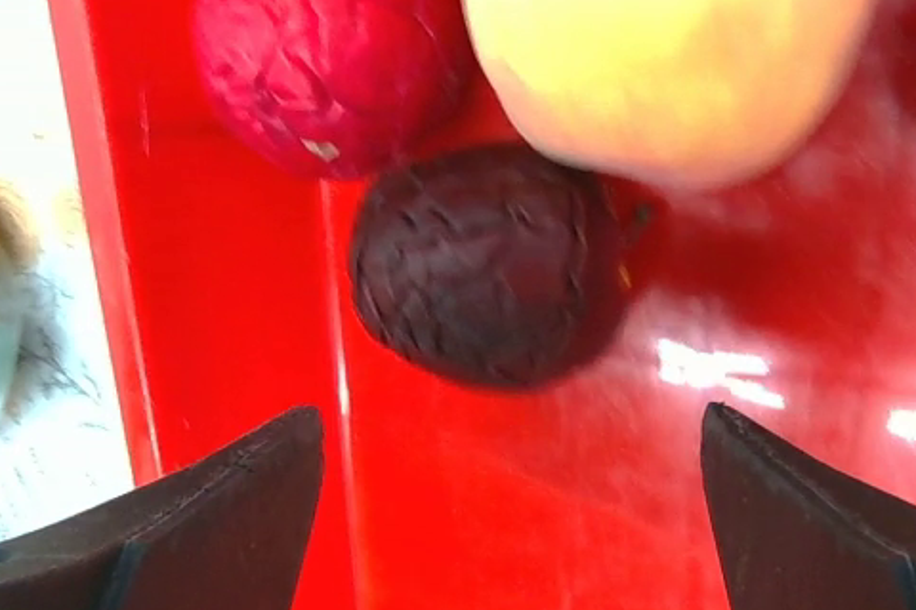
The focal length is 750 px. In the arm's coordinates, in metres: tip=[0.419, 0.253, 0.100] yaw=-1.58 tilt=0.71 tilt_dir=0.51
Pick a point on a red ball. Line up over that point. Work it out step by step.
Red ball: at (333, 46)
Going straight down, the gripper lands at: (565, 375)
Error right in the image ≈ -0.050 m
Error up in the image ≈ 0.074 m
Image right, in the arm's axes = (cos(yaw), sin(yaw)) = (cos(-1.58), sin(-1.58)) = (-0.009, -1.000)
Image up, in the arm's axes = (-sin(yaw), cos(yaw)) = (1.000, -0.009)
Move = error right · image right + error up · image up = -0.050 · (-0.009, -1.000) + 0.074 · (1.000, -0.009) = (0.074, 0.049) m
Target = tip + move = (0.419, 0.253) + (0.074, 0.049) = (0.493, 0.302) m
Length of the move = √(0.074² + 0.049²) = 0.089 m
Already lined up (within 0.02 m)? 0.089 ≥ 0.02, so no
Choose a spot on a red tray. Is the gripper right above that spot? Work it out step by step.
Red tray: at (510, 609)
Going straight down, the gripper lands at: (565, 375)
Error right in the image ≈ -0.037 m
Error up in the image ≈ -0.108 m
Image right, in the arm's axes = (cos(yaw), sin(yaw)) = (cos(-1.58), sin(-1.58)) = (-0.009, -1.000)
Image up, in the arm's axes = (-sin(yaw), cos(yaw)) = (1.000, -0.009)
Move = error right · image right + error up · image up = -0.037 · (-0.009, -1.000) + (-0.108) · (1.000, -0.009) = (-0.108, 0.038) m
Target = tip + move = (0.419, 0.253) + (-0.108, 0.038) = (0.311, 0.291) m
Length of the move = √((-0.108)² + 0.038²) = 0.114 m
Lined up (within 0.02 m)? 0.114 ≥ 0.02, so no
